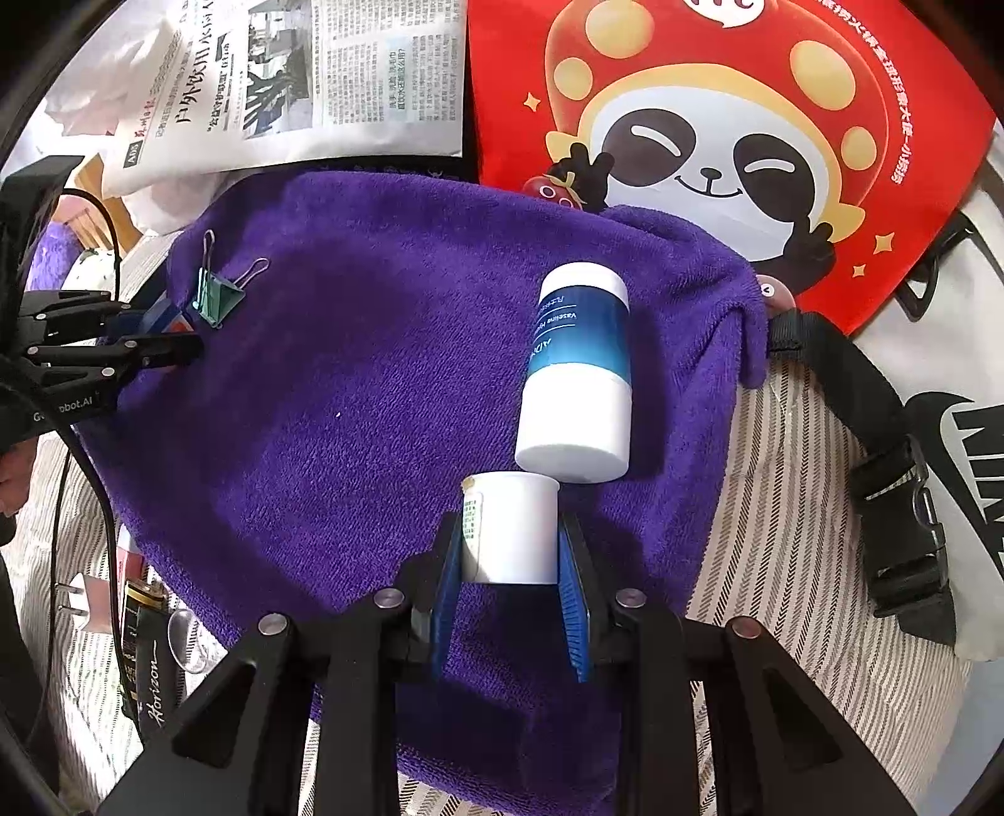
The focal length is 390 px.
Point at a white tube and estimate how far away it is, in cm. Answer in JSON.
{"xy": [510, 527], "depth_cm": 9.8}
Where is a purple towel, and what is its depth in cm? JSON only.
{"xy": [352, 390], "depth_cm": 14.7}
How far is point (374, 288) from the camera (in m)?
0.17
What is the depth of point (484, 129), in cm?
14.4
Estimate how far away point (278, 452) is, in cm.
13.5
